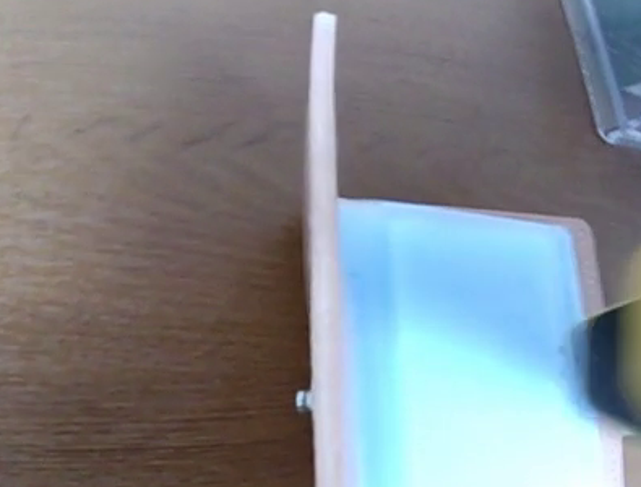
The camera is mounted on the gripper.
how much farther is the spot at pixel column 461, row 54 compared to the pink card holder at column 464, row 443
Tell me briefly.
By about 46 millimeters.
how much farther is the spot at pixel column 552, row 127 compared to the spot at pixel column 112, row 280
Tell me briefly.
By about 55 millimeters.
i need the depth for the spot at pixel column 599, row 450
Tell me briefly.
About 163 millimeters.
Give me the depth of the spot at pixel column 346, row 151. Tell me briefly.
172 millimeters.
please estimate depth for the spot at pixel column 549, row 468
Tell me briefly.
About 156 millimeters from the camera.
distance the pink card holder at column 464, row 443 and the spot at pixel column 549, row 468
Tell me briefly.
It comes to 26 millimeters.
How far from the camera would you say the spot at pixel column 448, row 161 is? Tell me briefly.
Roughly 181 millimeters from the viewpoint.
